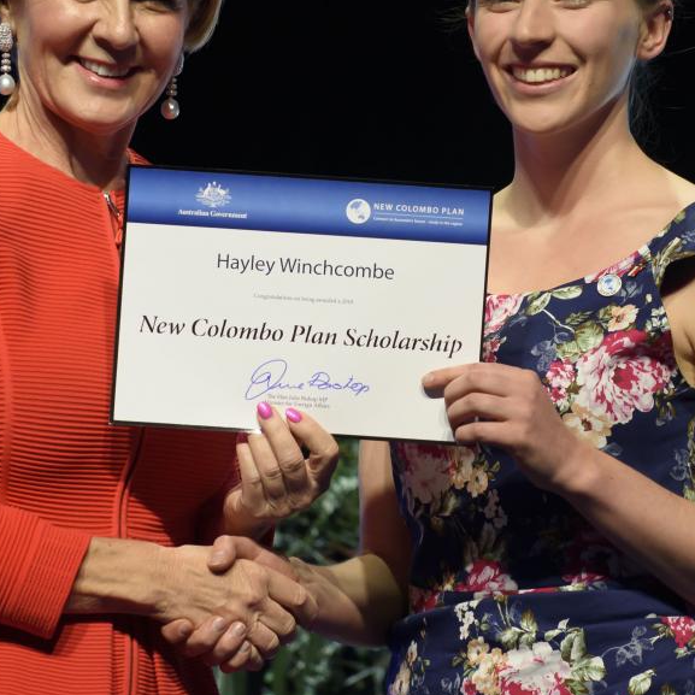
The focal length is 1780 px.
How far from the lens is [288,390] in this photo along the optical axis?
165 centimetres

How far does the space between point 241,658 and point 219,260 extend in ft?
1.25

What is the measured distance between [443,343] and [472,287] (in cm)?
6

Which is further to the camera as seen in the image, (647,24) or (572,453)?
(647,24)

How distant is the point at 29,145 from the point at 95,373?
0.86ft

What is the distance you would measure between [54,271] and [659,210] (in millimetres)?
603

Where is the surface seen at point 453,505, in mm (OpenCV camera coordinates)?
(106, 157, 1775)

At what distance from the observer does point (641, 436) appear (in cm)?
171

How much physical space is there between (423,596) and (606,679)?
23 centimetres

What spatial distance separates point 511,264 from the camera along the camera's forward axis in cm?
185

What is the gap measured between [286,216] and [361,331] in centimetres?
13

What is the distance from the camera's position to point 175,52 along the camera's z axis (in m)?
1.78

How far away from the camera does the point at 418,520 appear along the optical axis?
1818mm

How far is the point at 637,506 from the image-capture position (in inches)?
63.5

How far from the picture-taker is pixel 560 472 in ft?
5.22

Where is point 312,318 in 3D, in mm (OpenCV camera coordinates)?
(-32, -27, 1649)

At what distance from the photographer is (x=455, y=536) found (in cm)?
178

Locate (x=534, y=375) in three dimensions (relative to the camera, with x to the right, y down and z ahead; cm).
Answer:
(17, 3, 166)

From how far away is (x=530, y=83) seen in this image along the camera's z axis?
181 centimetres
